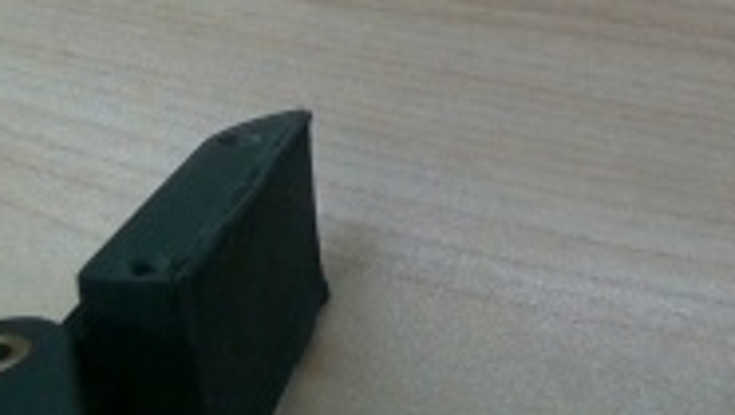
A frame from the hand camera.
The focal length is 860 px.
[request] What's the camera's distance to the point at (440, 330)? Reply in plain English.
[reply] Its depth is about 0.105 metres.
[request] If I'm looking through this camera, how far away is the point at (432, 318)? Reply in plain English.
[reply] It's 0.106 metres away.
[request] Out of the point at (539, 286) and the point at (278, 13), which is closer in? Reply in plain English.
[reply] The point at (539, 286) is closer.
[request] what is distance of the point at (669, 337) to the camera
Reply in plain English.
[reply] Looks like 0.099 metres.
